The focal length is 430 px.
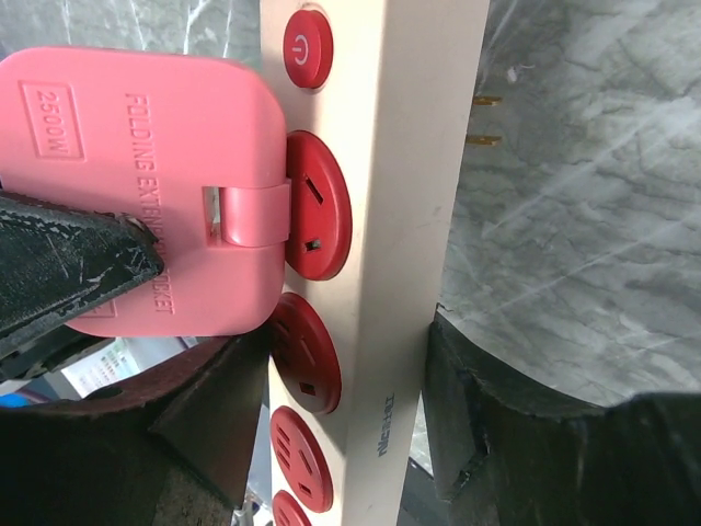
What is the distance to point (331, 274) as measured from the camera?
101mm

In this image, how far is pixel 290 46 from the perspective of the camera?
0.308 feet

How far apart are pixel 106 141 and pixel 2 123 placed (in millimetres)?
18

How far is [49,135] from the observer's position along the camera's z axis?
8.1cm

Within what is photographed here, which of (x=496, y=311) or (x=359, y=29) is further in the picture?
(x=496, y=311)

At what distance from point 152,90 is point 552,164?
116 millimetres

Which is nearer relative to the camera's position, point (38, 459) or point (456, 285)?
point (38, 459)

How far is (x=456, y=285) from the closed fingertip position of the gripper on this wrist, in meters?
0.064

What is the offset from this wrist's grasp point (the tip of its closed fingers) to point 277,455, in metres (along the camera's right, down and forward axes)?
(-0.024, 0.052, 0.005)

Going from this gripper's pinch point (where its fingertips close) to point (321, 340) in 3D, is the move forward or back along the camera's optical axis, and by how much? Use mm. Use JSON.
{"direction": "back", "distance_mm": 40}

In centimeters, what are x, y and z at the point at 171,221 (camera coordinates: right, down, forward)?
(-4.0, -0.8, 9.2)

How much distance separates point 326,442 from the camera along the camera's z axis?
12.3cm

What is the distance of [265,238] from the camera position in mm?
97

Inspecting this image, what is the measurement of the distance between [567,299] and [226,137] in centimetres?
13.2

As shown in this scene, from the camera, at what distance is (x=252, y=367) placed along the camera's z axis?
0.401 ft

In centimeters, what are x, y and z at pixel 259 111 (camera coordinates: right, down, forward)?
(-2.0, -3.0, 8.6)

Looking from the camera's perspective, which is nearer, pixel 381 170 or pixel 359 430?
pixel 381 170

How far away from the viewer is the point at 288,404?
0.457ft

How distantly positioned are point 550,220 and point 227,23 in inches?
6.77

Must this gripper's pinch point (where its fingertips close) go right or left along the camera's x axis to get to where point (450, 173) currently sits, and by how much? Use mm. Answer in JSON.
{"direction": "right", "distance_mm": 27}

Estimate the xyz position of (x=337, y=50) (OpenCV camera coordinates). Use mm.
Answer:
(-4, -42, 85)

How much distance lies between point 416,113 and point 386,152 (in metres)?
0.011

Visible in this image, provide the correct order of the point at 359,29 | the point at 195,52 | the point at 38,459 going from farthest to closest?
the point at 195,52 > the point at 359,29 > the point at 38,459

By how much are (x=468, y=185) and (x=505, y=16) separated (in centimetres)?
5.7

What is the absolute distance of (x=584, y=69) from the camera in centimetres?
11.9

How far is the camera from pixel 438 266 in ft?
0.371

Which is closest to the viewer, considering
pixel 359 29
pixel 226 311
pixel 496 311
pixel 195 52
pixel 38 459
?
pixel 38 459
